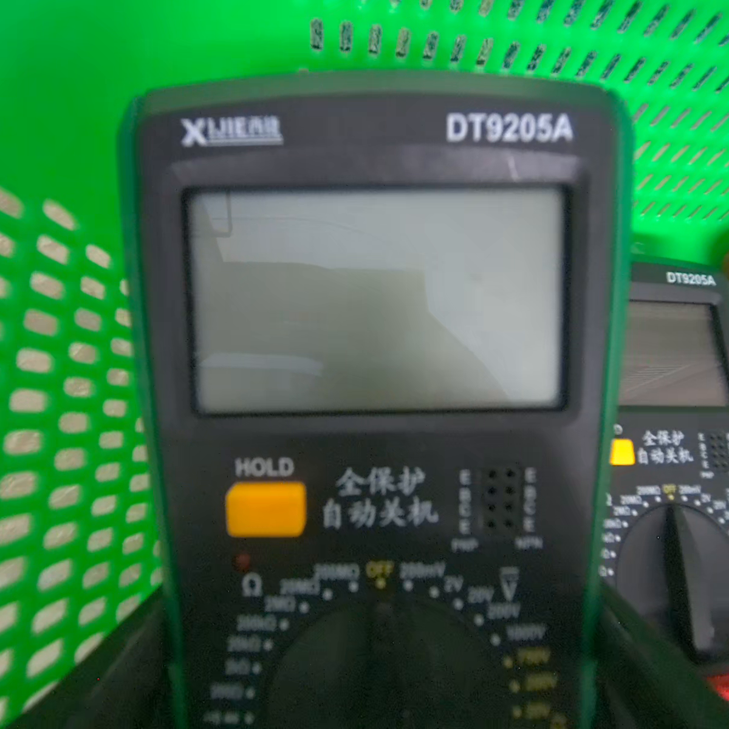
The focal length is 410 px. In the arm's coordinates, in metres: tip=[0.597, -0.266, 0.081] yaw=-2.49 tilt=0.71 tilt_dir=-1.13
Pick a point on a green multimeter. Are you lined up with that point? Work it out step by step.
Green multimeter: pixel (378, 303)
Where the gripper would land, going straight down: (391, 585)
Gap right in the picture: about -0.010 m
Gap up in the picture: about 0.050 m
Picture right, in the arm's axes = (cos(yaw), sin(yaw)) = (cos(-2.49), sin(-2.49)) = (-0.795, -0.606)
Picture up, in the arm's axes = (-sin(yaw), cos(yaw)) = (0.606, -0.795)
Move = gap right * picture right + gap up * picture up = -0.010 * (-0.795, -0.606) + 0.050 * (0.606, -0.795) = (0.038, -0.034) m
New position = tip + move = (0.597, -0.266) + (0.038, -0.034) = (0.635, -0.300) m
Distance to move = sqrt(0.038^2 + (-0.034)^2) = 0.051 m
Lined up (within 0.02 m)? 0.051 >= 0.02, so no
